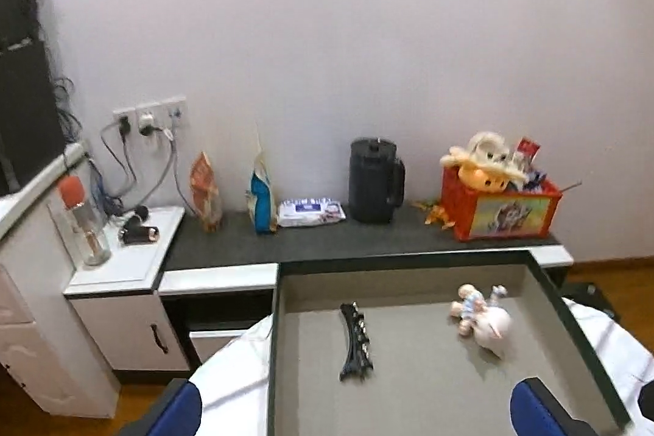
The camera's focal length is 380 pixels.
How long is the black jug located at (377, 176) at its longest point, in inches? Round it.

Roughly 10 inches.

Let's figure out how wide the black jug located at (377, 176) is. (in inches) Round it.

6 inches

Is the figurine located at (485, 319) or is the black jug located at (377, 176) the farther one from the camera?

The black jug is further.

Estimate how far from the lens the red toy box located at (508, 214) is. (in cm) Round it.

Close to 102 centimetres.

